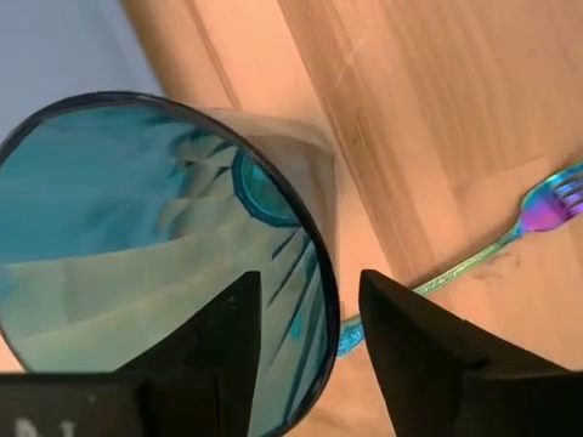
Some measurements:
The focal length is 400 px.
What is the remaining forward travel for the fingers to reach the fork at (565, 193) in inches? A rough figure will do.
4 inches.
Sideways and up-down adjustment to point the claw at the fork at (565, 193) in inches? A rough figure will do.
5 inches to the right and 0 inches up.
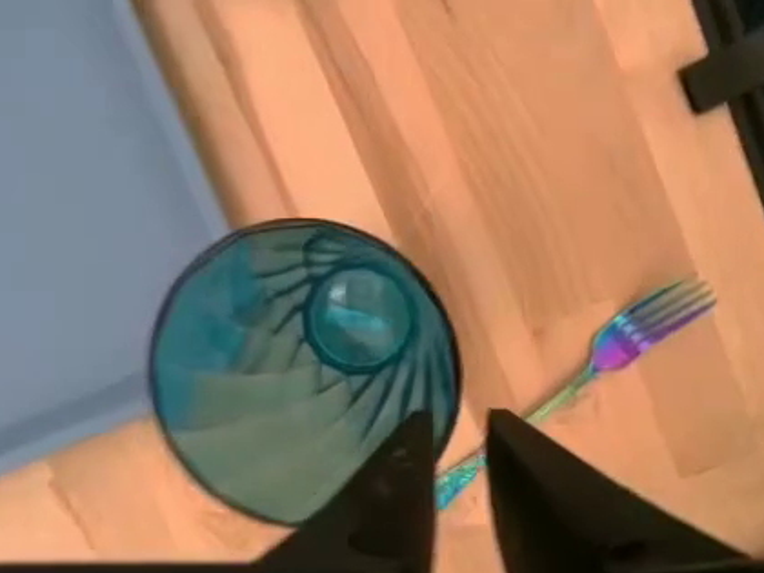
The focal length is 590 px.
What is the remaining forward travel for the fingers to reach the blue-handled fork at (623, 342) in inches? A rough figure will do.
8 inches.
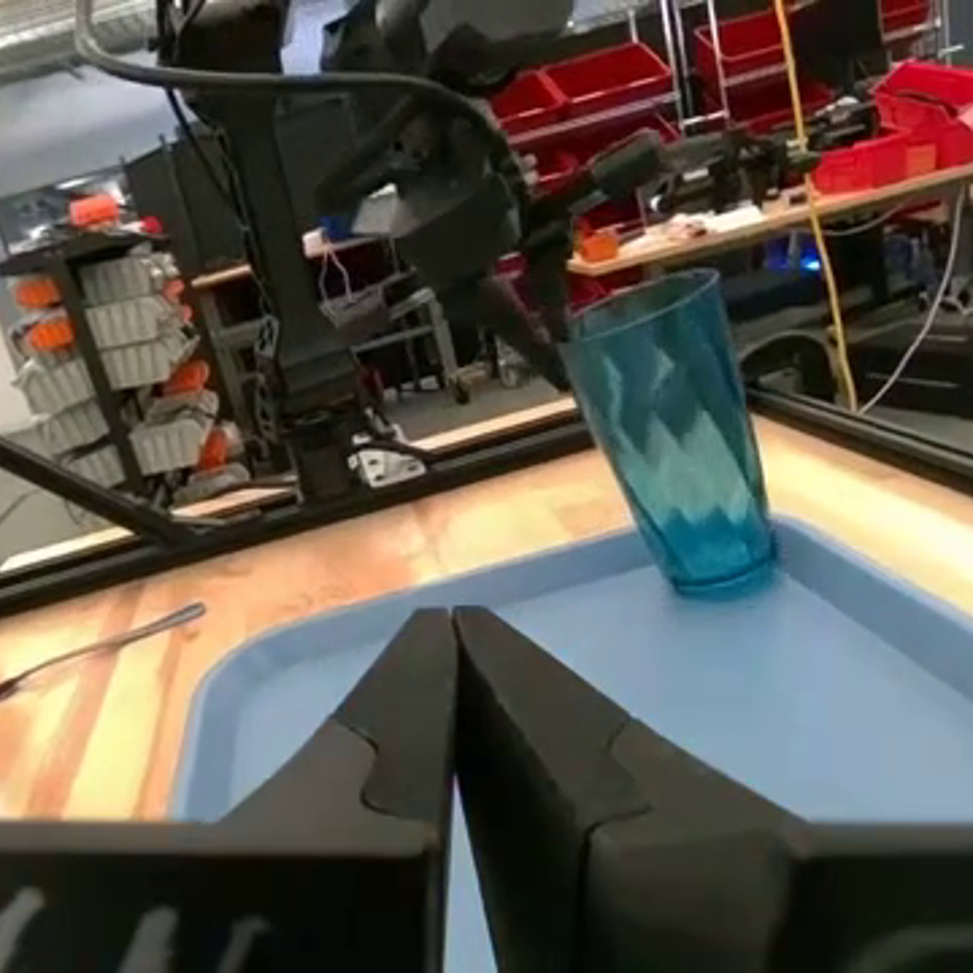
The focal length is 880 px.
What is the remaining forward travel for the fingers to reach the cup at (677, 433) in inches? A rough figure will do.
13 inches.
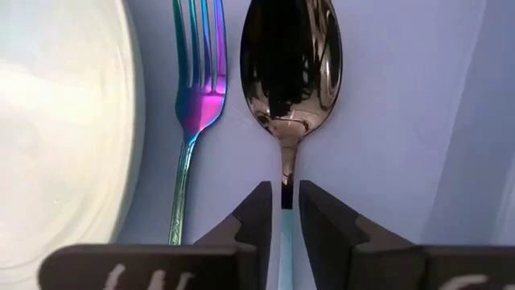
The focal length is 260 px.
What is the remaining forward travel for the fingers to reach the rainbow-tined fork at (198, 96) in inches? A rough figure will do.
1 inch.
